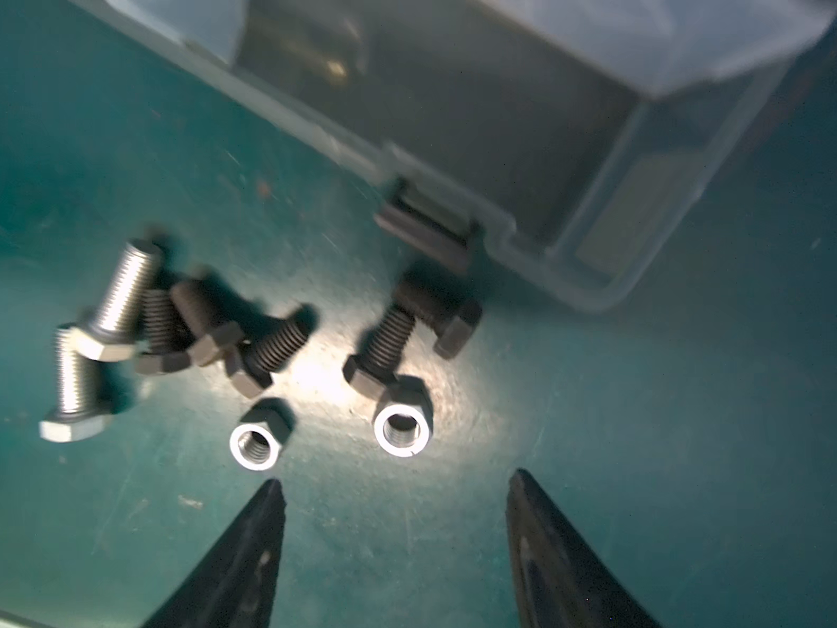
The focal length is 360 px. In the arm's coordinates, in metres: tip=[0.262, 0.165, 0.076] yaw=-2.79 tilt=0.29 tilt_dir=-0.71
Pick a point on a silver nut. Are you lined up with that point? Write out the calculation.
Silver nut: pixel (403, 420)
Where the gripper would land: (399, 412)
Offset right in the image ≈ 0.001 m
Offset up in the image ≈ -0.009 m
Image right, in the arm's axes = (cos(yaw), sin(yaw)) = (cos(-2.79), sin(-2.79)) = (-0.939, -0.344)
Image up, in the arm's axes = (-sin(yaw), cos(yaw)) = (0.344, -0.939)
Move = offset right * image right + offset up * image up = 0.001 * (-0.939, -0.344) + (-0.009) * (0.344, -0.939) = (-0.004, 0.008) m
Target = tip + move = (0.262, 0.165) + (-0.004, 0.008) = (0.258, 0.173) m
Length of the move = sqrt((-0.004)^2 + 0.008^2) = 0.009 m
Lined up (within 0.02 m)? 0.009 < 0.02, so yes
